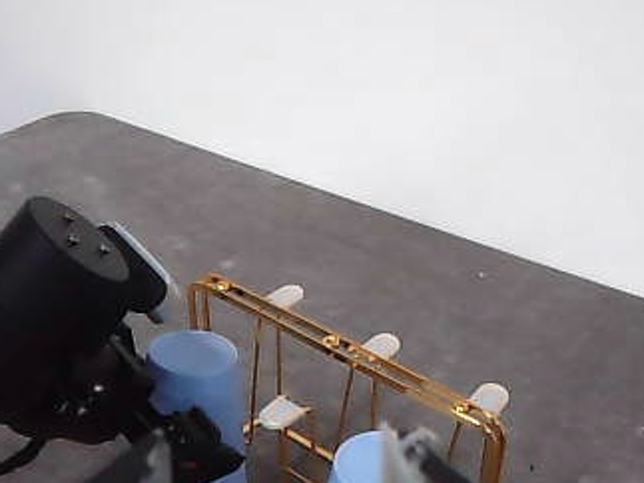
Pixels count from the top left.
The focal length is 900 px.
**Question:** Next: the spot at (x=228, y=152) or the rack seen at (x=325, y=342), which is closer to the camera?
[1] the spot at (x=228, y=152)
[2] the rack seen at (x=325, y=342)
**Answer:** 2

**Question:** Next: the spot at (x=266, y=412) or the spot at (x=52, y=96), which is closer to the camera?
[1] the spot at (x=52, y=96)
[2] the spot at (x=266, y=412)
**Answer:** 2

**Question:** Next: the spot at (x=509, y=254) or the spot at (x=529, y=414), which is closer to the camera?
[1] the spot at (x=509, y=254)
[2] the spot at (x=529, y=414)
**Answer:** 2

**Question:** Next: the spot at (x=389, y=350) or the spot at (x=337, y=192), which is closer to the camera?
[1] the spot at (x=337, y=192)
[2] the spot at (x=389, y=350)
**Answer:** 2

**Question:** how far away is the rack seen at (x=325, y=342) from the spot at (x=52, y=96)
[1] 1.840 meters
[2] 2.750 meters
[3] 0.823 meters
[4] 1.230 meters
**Answer:** 3

